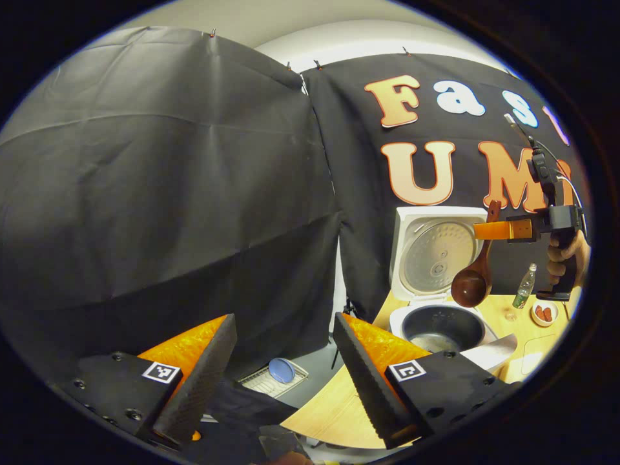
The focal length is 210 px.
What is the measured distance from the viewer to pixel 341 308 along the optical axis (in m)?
1.314

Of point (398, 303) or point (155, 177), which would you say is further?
point (398, 303)

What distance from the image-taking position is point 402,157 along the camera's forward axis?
0.822 metres

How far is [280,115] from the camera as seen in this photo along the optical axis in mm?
740

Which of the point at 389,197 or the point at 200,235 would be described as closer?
the point at 200,235

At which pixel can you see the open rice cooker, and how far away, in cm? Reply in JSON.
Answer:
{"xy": [440, 285], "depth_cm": 42.0}

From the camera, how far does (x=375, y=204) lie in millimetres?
1009

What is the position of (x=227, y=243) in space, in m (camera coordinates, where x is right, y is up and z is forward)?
(-0.206, -0.030, 0.483)

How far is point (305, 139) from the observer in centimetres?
87.0

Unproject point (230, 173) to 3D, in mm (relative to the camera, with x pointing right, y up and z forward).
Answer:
(-204, 177, 490)

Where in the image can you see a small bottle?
(522, 287)

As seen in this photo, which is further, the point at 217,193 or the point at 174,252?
the point at 217,193

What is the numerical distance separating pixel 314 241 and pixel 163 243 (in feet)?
2.234

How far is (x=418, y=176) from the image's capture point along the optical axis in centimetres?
79.5

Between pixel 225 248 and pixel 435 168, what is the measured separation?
2.845 feet

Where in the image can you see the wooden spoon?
(477, 264)

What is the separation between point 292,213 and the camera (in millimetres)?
752

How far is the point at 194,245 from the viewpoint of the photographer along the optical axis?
1.322ft

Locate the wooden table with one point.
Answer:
(340, 407)

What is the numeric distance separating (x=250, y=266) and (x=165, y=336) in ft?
1.072
